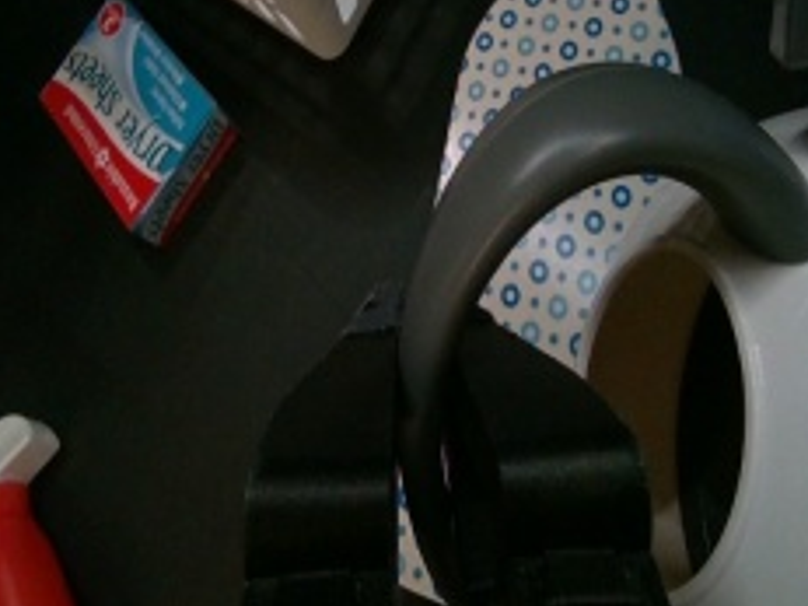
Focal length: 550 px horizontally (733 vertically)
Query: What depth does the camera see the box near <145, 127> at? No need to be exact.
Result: 35 centimeters
